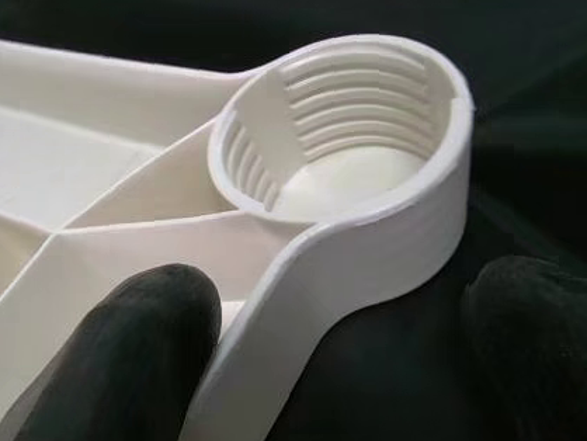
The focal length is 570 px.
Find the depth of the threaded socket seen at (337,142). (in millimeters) Roughly 142 mm
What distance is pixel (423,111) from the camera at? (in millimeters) Roughly 127 mm
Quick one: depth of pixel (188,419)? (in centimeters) Roughly 8.7 cm
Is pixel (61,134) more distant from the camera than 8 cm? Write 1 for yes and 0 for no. 1
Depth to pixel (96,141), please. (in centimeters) Roughly 18.1 cm
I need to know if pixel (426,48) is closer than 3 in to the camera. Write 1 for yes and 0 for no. 0
